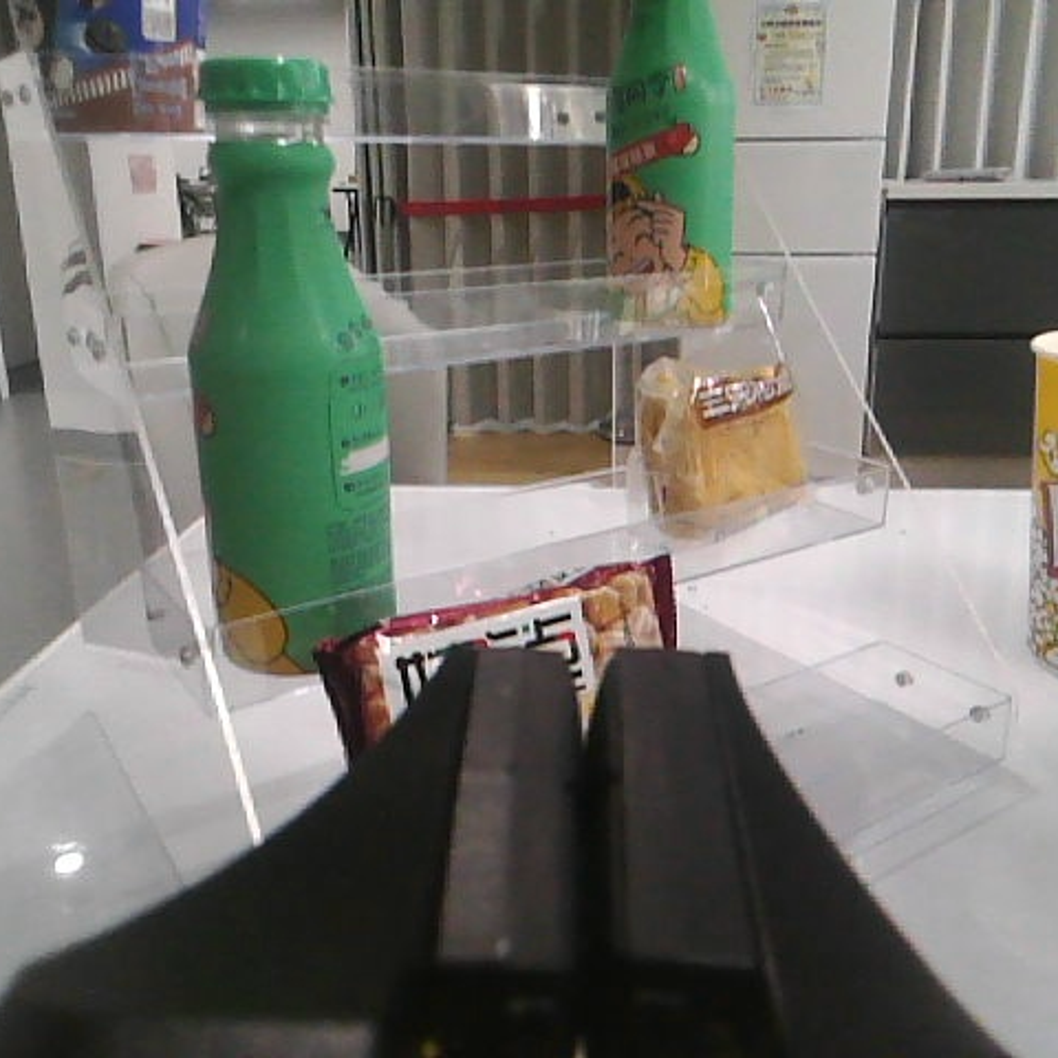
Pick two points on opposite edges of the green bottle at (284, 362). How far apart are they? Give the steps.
Physical size ≈ 6.3 cm
Opposite edges: (190, 372), (381, 353)
Apparent size = √((381 - 190)² + (372 - 353)²) = 192 px
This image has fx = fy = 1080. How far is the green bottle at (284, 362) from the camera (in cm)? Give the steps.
Depth = focal length · physical size / apparent size = 1080 · 6.3 / 192 = 35.4 cm
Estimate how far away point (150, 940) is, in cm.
6.6
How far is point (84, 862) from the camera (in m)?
0.449
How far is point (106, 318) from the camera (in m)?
0.405
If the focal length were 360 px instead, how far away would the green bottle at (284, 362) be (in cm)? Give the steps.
Depth = focal length · physical size / apparent size = 360 · 6.3 / 192 = 11.8 cm
